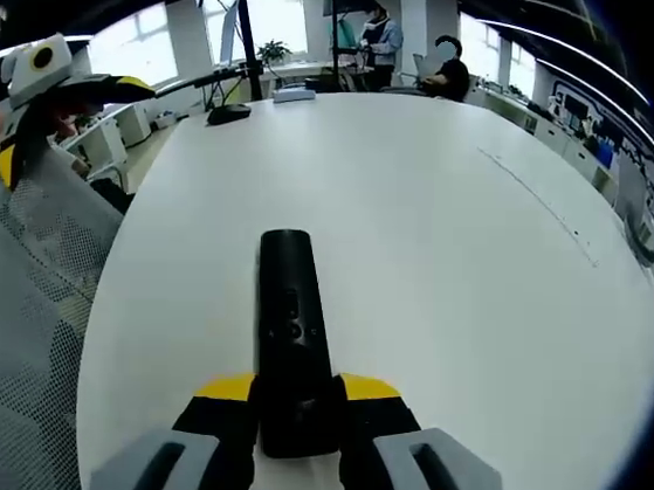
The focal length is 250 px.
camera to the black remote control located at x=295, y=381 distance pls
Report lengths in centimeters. The black remote control located at x=295, y=381 lies at roughly 10.8 centimeters from the camera.
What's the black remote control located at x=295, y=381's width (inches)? The black remote control located at x=295, y=381 is approximately 1.4 inches in width.
